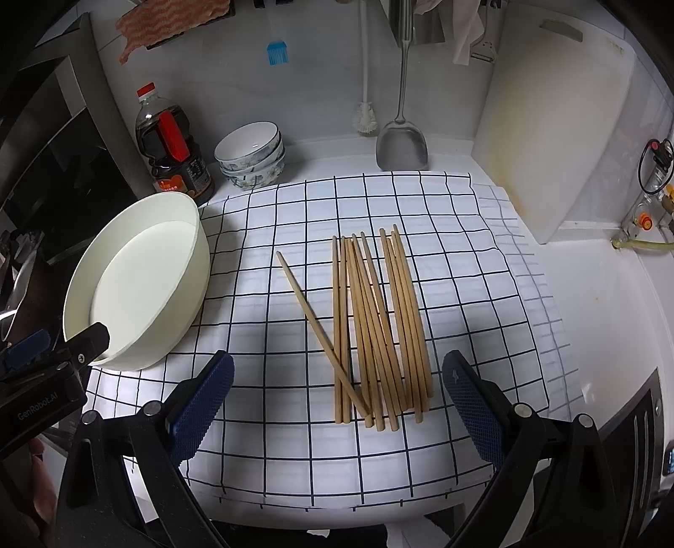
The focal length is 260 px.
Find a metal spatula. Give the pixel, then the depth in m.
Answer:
(402,139), 0.373 m

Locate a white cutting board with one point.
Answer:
(556, 127)

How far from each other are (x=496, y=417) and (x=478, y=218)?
0.38m

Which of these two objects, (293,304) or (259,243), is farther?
(259,243)

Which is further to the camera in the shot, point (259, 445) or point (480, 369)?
point (480, 369)

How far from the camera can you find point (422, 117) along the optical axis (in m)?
0.41

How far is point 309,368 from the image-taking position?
0.27 metres

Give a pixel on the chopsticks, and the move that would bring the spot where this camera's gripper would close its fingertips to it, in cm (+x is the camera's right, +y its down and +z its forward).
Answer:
(379, 329), offset (4.5, 0.9, 15.2)

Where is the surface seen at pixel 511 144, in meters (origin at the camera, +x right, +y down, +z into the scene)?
(0.313, -0.257, 0.337)

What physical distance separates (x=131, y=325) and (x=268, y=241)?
0.784ft

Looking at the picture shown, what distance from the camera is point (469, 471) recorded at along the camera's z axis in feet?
0.62

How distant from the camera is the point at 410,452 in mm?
211

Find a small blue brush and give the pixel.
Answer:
[277, 52]

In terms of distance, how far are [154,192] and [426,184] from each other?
1.866 ft

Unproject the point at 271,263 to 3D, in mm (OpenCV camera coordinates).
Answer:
(-89, -33, 341)

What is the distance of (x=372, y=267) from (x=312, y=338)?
0.12 meters

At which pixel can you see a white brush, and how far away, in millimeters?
(367,114), 393 millimeters

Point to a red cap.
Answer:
(146, 90)

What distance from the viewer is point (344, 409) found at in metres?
0.24

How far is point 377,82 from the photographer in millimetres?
349

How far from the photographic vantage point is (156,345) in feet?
0.77

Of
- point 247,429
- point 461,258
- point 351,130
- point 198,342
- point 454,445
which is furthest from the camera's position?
point 351,130

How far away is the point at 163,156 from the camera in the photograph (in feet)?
1.05
